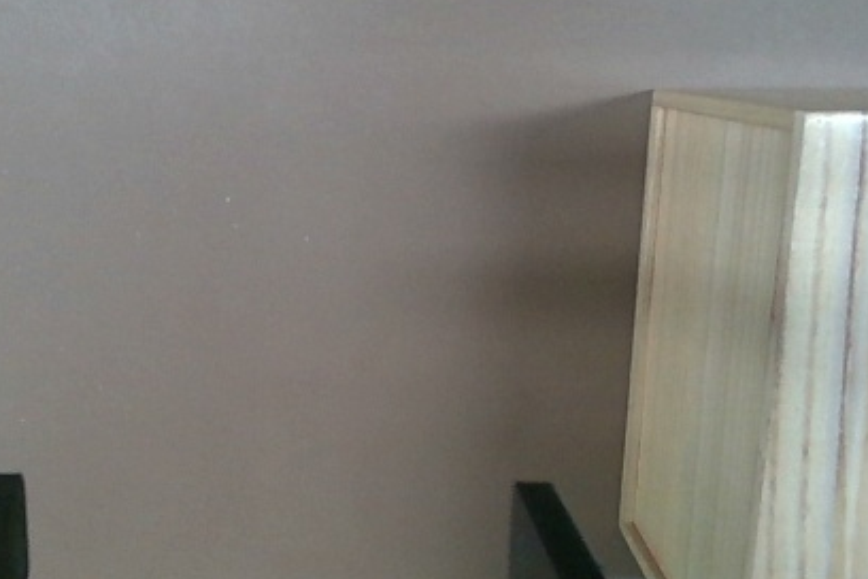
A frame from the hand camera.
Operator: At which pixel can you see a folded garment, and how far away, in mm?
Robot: Folded garment not found
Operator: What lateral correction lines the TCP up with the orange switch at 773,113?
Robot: Not found
